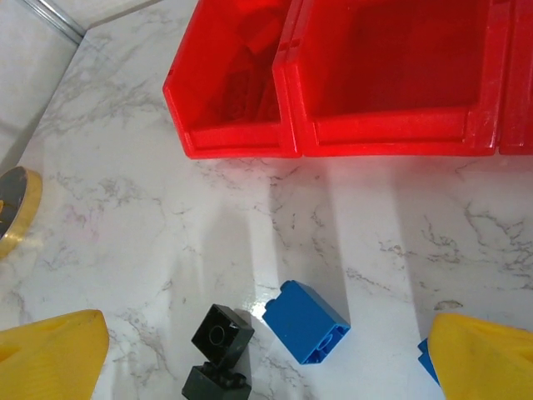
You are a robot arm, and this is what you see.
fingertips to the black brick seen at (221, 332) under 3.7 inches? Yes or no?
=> no
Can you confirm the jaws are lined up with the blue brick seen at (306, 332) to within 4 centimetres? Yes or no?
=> no
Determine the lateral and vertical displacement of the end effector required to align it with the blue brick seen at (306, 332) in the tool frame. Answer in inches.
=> 0.9 right, 3.0 down
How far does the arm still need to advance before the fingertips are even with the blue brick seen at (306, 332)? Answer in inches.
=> 2.8
